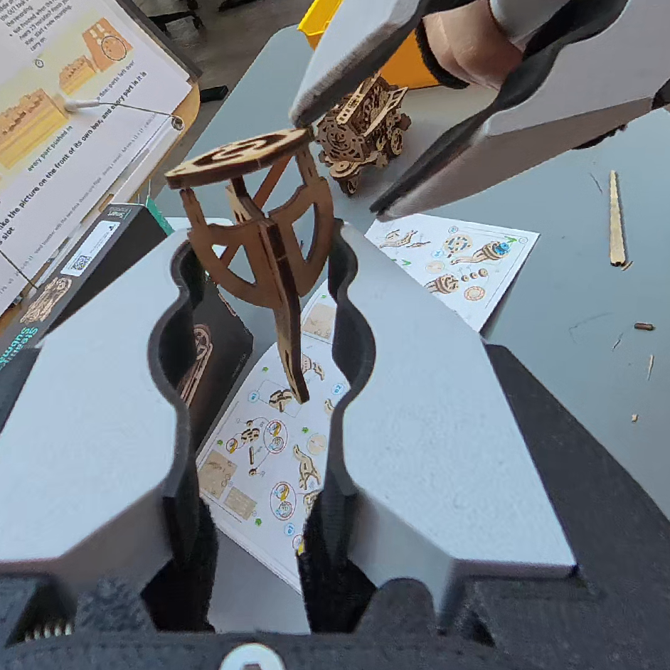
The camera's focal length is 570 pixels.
Query: The surface at [498, 272] is how far from the camera, in m? Roughly is fine.
Result: 0.44 metres
Query: For the surface at [479, 447] and the surface at [461, 30], which is farther from the camera?
Result: The surface at [461, 30]
Query: How far does the surface at [247, 410] sit from the surface at [479, 447], in m? Roughly is fine.
Result: 0.36 metres
Query: how far away is the surface at [667, 334] from the camera in this shot
I need it in m. Roughly is fine.
Result: 0.38 metres
Query: distance from camera to the surface at [247, 410], in m? Roughly is fine.
Result: 0.43 metres
Query: Please tell me the depth of the surface at [44, 405] as seen from the camera. I need it in m. Roughly is fine.
Result: 0.08 metres
Query: Using depth, how far is the surface at [667, 334] from the surface at [44, 405], in m? Roughly is fine.
Result: 0.38 metres
